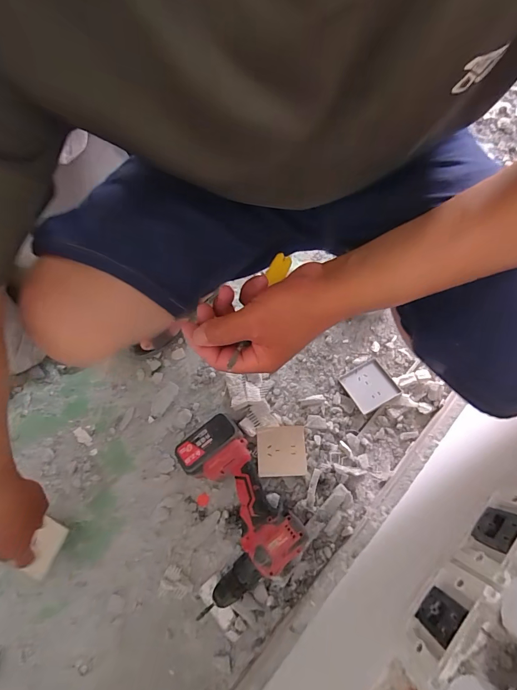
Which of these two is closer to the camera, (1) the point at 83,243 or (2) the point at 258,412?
(1) the point at 83,243

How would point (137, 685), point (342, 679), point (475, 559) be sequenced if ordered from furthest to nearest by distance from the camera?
point (137, 685) → point (342, 679) → point (475, 559)

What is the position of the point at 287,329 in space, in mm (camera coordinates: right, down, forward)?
(22, -12, 268)

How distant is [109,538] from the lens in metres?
0.621

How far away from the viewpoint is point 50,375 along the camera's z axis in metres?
0.722

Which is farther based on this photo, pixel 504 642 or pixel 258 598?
pixel 258 598

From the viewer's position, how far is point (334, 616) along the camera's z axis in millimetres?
494

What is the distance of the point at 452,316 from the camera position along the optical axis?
338 millimetres

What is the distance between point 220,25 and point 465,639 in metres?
0.424

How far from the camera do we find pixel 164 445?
2.192 feet

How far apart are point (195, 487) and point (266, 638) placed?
0.838 feet

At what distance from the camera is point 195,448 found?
59.5cm

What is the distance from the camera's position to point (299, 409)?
0.680m

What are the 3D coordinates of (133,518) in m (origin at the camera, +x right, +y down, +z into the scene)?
(-0.225, 0.312, 0.638)

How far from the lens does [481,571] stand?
0.291 meters

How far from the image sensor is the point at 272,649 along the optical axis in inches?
20.51

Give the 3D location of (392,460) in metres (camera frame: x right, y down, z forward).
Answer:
(0.237, 0.204, 0.628)

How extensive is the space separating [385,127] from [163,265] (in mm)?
220

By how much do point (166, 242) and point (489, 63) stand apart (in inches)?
10.70

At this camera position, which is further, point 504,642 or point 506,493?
point 506,493

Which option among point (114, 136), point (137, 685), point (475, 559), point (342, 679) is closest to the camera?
point (114, 136)

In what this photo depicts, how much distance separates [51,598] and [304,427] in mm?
525

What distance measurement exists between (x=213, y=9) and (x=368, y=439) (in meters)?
0.617
